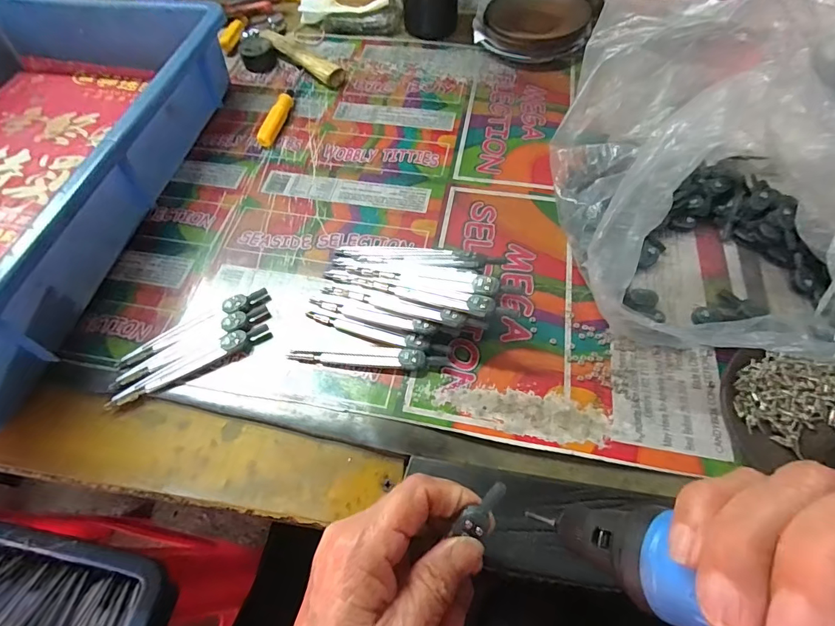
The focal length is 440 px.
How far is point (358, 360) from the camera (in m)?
0.307
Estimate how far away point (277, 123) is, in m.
0.444
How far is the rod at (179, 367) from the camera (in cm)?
31.3
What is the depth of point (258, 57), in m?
0.498
